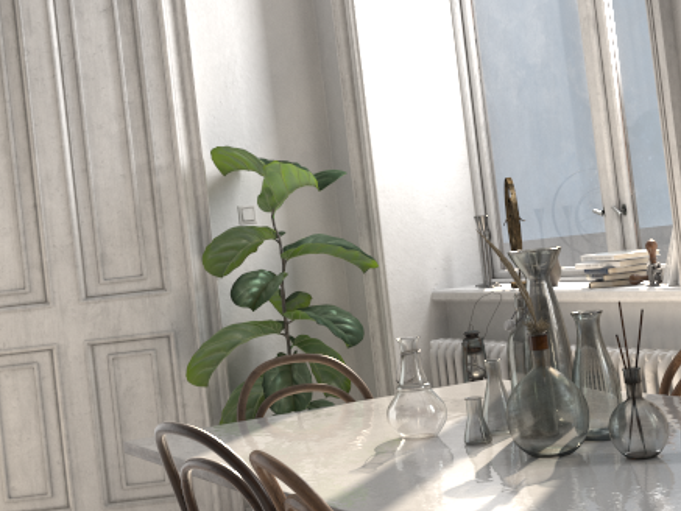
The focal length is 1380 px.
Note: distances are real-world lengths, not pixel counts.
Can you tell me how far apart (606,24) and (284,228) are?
5.41ft

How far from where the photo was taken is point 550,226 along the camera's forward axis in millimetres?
5520

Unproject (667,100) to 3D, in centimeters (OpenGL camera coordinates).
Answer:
(94, 45, -406)

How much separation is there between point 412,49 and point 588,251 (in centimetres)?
116

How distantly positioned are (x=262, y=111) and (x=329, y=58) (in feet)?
1.22

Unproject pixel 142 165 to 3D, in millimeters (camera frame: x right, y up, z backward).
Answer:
(-827, 374, -5717)

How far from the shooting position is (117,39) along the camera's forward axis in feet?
18.7

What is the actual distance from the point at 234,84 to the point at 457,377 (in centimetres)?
154

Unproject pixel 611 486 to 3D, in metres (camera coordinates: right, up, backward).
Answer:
(0.45, -0.38, -2.36)

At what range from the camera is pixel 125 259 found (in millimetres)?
5719

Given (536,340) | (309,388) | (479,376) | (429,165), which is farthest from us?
(429,165)

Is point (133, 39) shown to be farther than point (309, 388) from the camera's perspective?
Yes

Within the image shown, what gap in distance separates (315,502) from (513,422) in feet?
2.29

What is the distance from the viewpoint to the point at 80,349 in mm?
5694

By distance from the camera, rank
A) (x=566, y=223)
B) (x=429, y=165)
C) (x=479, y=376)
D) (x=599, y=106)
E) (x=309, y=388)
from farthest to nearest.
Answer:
(x=429, y=165) > (x=566, y=223) > (x=599, y=106) > (x=479, y=376) > (x=309, y=388)

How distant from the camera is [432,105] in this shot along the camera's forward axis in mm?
5828

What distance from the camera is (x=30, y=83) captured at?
5.66 metres

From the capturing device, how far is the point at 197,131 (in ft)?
18.7

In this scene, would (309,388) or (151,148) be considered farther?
(151,148)

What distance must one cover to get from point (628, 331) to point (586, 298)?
0.59ft

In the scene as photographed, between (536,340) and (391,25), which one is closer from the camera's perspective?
(536,340)

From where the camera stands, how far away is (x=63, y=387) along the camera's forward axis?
5.69 m

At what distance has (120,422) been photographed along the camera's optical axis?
18.8 ft
